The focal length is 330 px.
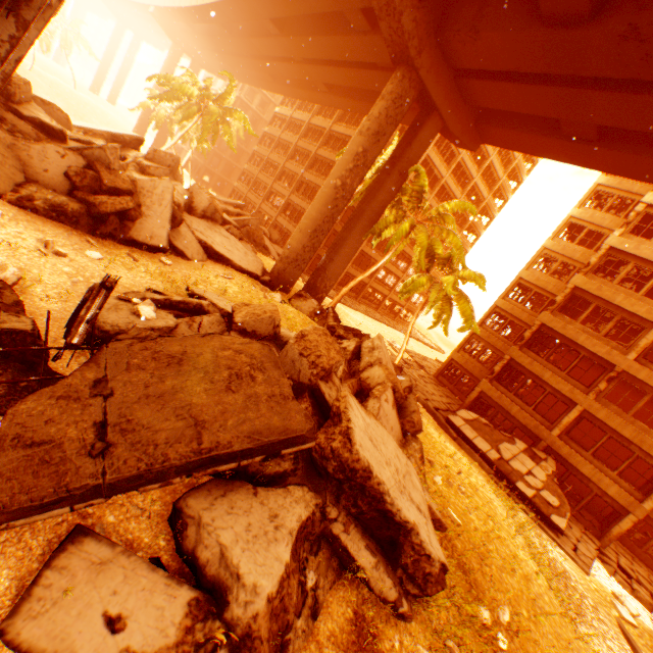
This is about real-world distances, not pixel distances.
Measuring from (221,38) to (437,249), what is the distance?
36422 mm

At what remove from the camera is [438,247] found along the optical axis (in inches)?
765

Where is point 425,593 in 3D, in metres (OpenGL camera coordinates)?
(1.62, -4.33, -5.30)

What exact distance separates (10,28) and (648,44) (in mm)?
16462

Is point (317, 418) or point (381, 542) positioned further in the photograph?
point (317, 418)

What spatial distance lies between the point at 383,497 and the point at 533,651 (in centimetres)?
726

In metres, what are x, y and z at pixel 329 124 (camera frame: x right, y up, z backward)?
(0.30, 23.63, -38.28)

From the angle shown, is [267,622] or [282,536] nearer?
[267,622]

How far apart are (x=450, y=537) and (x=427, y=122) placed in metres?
20.2

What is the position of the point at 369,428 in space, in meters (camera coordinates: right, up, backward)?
(0.84, -1.96, -6.31)

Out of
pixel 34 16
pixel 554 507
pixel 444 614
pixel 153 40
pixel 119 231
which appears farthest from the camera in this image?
pixel 153 40

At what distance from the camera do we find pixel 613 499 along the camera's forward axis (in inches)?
701

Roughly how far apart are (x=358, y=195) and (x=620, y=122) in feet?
49.3

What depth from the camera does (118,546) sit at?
3709 mm

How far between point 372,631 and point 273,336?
640 cm

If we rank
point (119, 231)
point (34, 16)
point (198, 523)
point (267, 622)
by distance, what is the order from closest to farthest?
point (267, 622)
point (198, 523)
point (34, 16)
point (119, 231)

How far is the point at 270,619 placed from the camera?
375cm

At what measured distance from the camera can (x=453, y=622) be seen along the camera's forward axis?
5938mm

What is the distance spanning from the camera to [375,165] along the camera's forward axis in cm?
2381

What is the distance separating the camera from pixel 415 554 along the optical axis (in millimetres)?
5379

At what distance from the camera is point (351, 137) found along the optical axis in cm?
3531

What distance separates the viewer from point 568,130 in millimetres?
16094

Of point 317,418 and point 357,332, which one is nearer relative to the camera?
point 317,418
